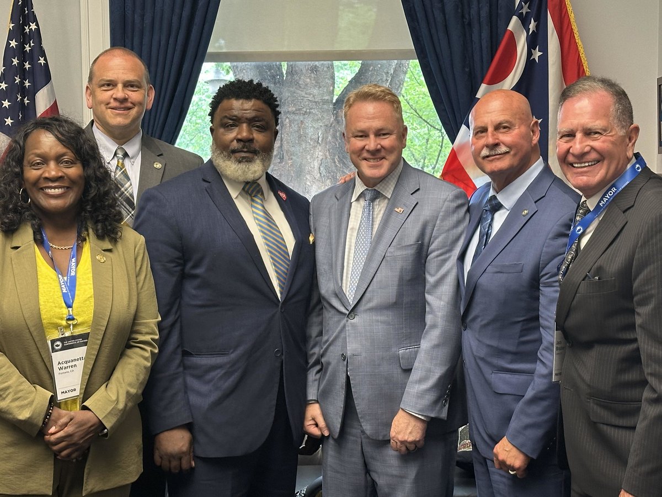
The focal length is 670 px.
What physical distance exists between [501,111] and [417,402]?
1036 millimetres

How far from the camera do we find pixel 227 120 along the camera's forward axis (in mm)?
2561

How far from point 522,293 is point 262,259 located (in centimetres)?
90

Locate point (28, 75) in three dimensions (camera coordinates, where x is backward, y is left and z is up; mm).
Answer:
(-4086, 1831, 1048)

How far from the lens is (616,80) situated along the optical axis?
168 inches

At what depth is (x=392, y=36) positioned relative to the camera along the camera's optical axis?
4.44 m

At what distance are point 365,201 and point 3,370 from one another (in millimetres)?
1327

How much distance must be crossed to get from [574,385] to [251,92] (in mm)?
1527

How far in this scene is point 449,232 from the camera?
239cm

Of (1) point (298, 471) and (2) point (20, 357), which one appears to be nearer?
(2) point (20, 357)

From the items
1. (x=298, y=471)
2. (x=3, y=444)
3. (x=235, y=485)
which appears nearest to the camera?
(x=3, y=444)

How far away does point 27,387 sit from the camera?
1.97 metres

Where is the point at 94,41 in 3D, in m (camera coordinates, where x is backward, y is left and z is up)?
(-4.30, 1.51, 1.32)

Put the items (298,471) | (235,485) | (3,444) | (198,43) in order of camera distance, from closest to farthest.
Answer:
1. (3,444)
2. (235,485)
3. (298,471)
4. (198,43)

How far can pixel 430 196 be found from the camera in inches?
95.3

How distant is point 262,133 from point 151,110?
1.94 m

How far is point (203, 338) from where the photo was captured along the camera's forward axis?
2.36m

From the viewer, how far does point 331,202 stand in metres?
2.62

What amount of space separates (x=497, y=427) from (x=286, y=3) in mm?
3215

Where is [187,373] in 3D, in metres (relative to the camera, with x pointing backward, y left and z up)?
(-2.36, 0.50, -0.44)

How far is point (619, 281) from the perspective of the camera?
1.76 meters

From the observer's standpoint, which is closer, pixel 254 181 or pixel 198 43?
pixel 254 181

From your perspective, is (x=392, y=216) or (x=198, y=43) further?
(x=198, y=43)
